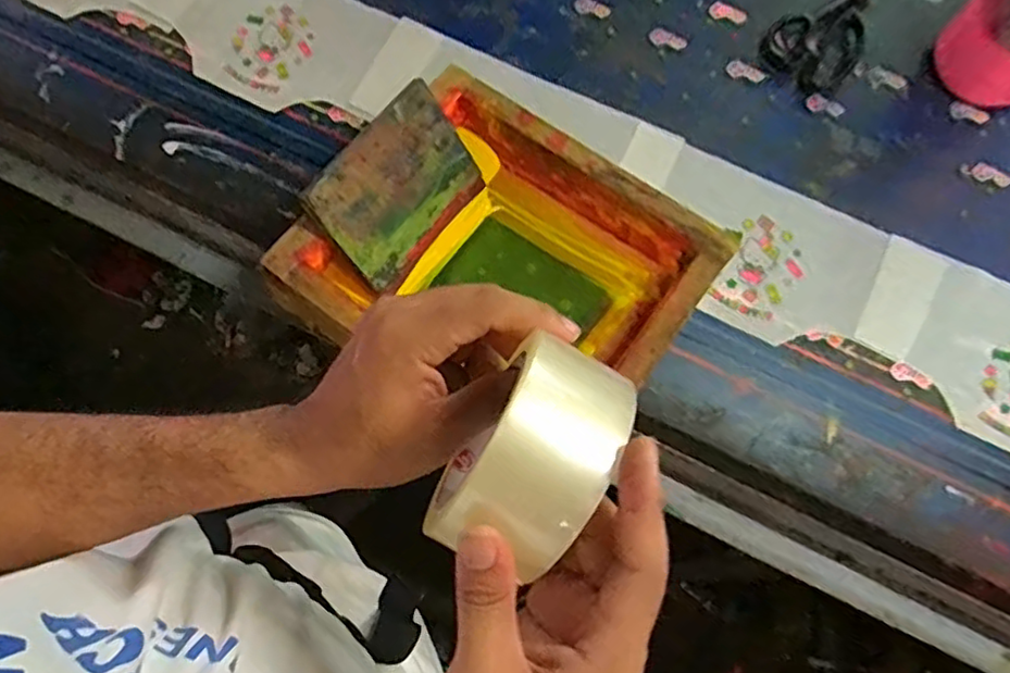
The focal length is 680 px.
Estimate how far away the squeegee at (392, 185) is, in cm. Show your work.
Opposite edges: (454, 127), (336, 247)
Actual size ≈ 13.4 cm
Apparent size = √((454 - 336)² + (247 - 127)²) = 168 px
Depth = focal length × actual size / apparent size = 680 × 13.4 / 168 = 54.2 cm
